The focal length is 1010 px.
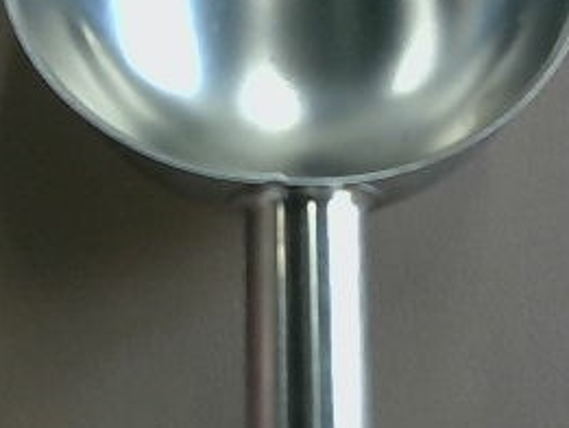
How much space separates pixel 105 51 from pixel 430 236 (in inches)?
2.86

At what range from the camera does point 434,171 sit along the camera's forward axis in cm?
17.8

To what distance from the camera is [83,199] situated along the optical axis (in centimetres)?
19.8

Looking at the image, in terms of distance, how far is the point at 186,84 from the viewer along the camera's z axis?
17.1cm

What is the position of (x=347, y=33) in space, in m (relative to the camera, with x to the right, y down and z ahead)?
(0.011, -0.032, 0.179)

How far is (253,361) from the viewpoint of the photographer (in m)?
0.162

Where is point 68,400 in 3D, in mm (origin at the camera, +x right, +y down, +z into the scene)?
(-40, 35, 193)

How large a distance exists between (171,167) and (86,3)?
0.119 feet

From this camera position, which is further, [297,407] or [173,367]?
[173,367]

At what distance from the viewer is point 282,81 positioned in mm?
174

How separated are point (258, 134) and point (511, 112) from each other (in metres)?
0.046

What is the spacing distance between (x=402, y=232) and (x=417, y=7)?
4.5 cm

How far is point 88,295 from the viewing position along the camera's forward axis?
0.196 m

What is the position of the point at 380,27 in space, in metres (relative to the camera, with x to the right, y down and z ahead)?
(0.017, -0.034, 0.179)

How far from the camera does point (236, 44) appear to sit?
0.175 metres

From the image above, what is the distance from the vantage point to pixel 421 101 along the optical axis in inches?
6.97

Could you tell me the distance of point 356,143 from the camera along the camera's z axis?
17.2cm

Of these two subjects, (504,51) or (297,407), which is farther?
(504,51)

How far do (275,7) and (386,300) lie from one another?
6.0 centimetres

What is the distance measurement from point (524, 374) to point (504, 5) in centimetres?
7.0
